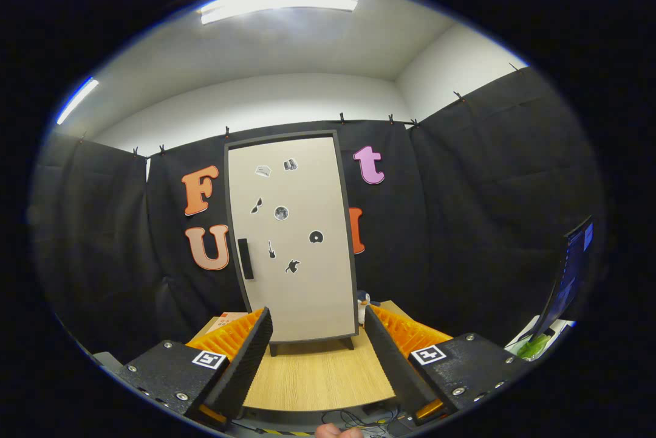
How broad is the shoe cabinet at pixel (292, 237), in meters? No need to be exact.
0.35 m
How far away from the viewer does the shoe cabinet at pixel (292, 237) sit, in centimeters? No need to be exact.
59 cm
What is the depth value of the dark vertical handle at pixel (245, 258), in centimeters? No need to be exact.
57 cm
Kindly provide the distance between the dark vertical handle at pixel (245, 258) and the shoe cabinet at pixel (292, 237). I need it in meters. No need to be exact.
0.16 m
